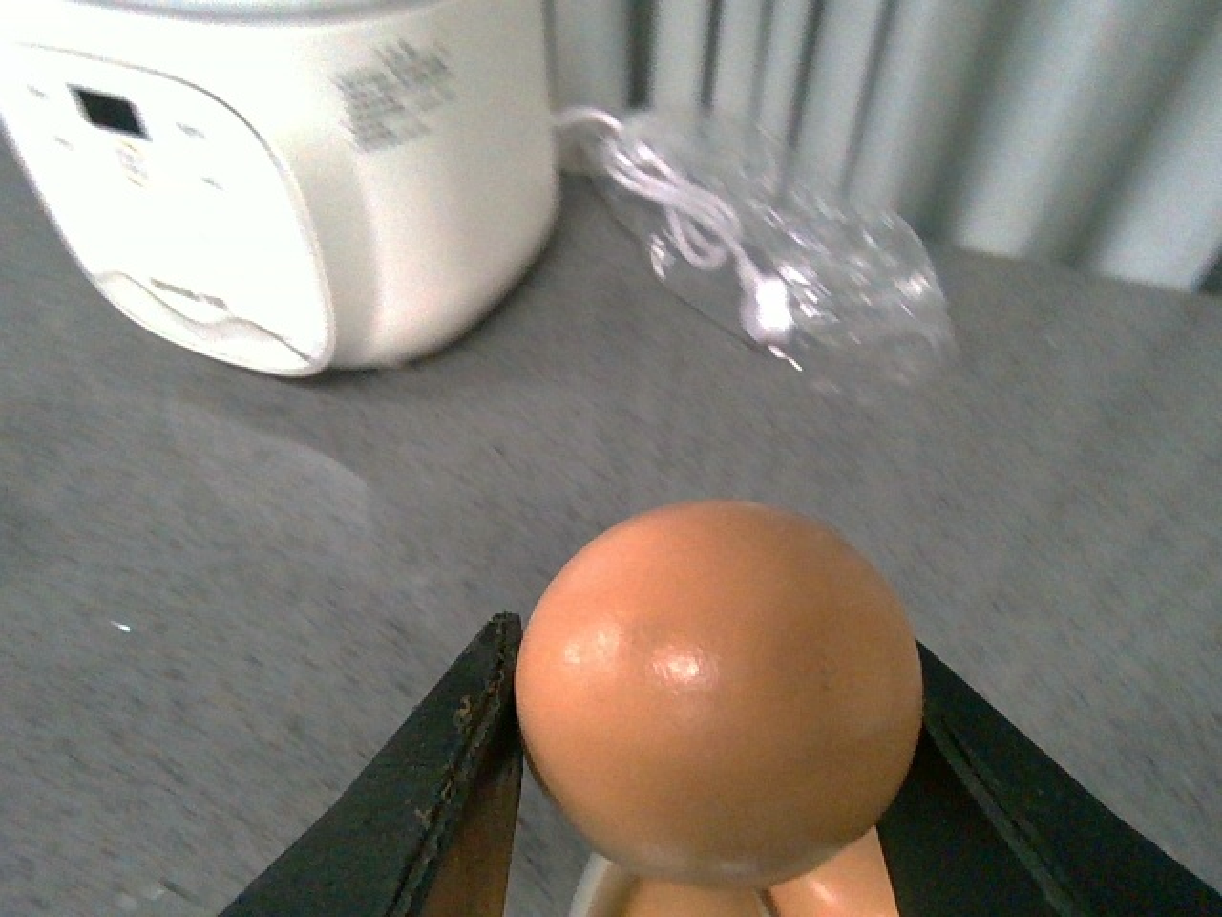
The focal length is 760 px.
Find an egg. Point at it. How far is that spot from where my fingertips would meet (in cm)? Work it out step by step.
Where the fingertips would meet: at (672, 638), depth ~ 10.0 cm
Egg: at (718, 663), depth ~ 7.1 cm
Forward = object depth - fingertip depth = 7.1 - 10.0 = -2.9 cm
Right of the fingertips ~ 0.2 cm
Down from the fingertips ~ -0.4 cm
Straight-line distance = sqrt(forward**2 + right**2 + down**2) = sqrt((-2.9)**2 + 0.2**2 + (-0.4)**2) = 2.9 cm
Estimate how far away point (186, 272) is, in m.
0.32
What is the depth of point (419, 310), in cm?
34.1
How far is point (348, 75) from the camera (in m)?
0.27
